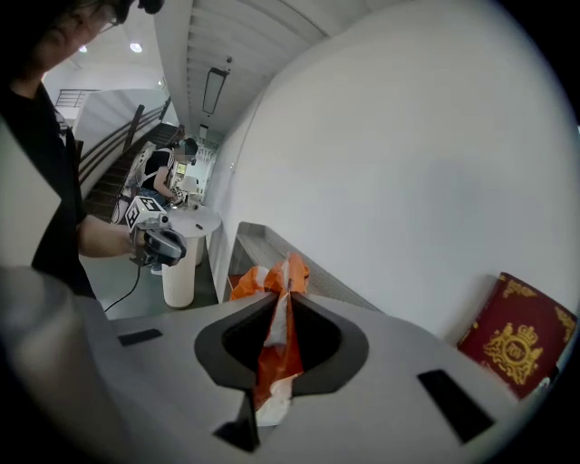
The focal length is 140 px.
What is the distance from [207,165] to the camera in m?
4.594

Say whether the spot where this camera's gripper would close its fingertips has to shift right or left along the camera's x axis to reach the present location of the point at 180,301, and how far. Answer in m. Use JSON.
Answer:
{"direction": "left", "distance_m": 0.939}

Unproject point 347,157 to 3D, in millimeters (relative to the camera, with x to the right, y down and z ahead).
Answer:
(170, -204, 345)

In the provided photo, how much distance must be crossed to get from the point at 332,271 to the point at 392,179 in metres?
0.265

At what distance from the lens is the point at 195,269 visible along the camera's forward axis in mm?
1568

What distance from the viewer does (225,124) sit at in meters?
2.890

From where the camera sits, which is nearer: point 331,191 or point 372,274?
point 372,274

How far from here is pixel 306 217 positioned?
0.442 m

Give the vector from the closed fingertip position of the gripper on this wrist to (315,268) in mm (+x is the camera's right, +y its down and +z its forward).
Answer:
(87, 62, 271)

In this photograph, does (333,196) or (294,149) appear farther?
(294,149)

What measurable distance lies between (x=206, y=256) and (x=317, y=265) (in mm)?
2115

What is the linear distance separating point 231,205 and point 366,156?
115.7cm

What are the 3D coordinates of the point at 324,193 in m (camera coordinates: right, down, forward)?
(0.111, -0.106, 0.395)

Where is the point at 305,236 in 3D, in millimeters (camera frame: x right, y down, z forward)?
(58, 24, 432)

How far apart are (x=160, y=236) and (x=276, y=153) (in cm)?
64.6

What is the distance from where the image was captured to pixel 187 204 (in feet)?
4.696

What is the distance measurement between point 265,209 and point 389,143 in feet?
1.816

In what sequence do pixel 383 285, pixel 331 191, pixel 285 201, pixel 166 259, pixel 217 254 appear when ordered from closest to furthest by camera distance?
1. pixel 383 285
2. pixel 166 259
3. pixel 331 191
4. pixel 285 201
5. pixel 217 254

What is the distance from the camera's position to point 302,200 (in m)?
0.469

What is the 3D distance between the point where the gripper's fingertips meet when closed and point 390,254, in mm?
254

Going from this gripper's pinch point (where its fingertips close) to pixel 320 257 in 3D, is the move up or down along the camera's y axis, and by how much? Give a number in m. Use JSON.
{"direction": "down", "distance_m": 0.030}

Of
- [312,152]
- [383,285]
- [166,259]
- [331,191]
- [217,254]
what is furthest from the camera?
[217,254]

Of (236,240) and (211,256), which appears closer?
(236,240)

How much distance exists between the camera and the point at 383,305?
0.747 feet

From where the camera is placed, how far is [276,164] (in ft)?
2.149

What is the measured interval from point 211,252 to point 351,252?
1.864 m

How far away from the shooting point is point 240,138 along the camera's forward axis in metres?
1.526
